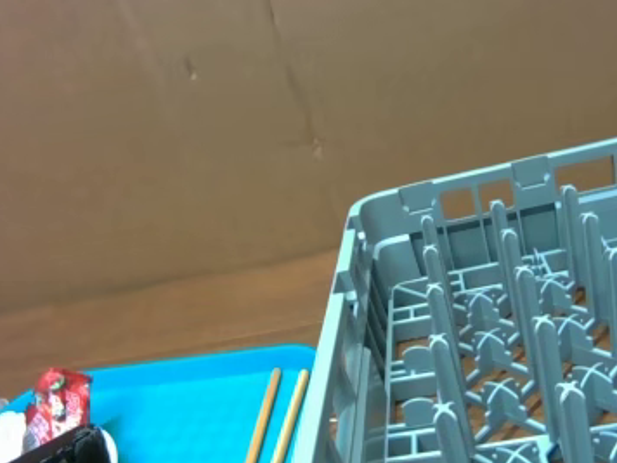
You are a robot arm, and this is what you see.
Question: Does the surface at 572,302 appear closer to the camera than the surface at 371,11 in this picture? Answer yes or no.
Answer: Yes.

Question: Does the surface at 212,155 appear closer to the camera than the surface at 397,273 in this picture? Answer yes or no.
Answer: No.

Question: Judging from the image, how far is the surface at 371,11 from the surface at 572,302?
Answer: 13.0 inches.

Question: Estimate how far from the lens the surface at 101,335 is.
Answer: 25.2 inches.

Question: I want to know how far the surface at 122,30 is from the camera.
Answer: 23.9 inches.

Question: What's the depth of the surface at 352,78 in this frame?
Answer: 22.6 inches.

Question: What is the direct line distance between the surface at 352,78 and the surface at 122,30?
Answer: 9.5 inches.

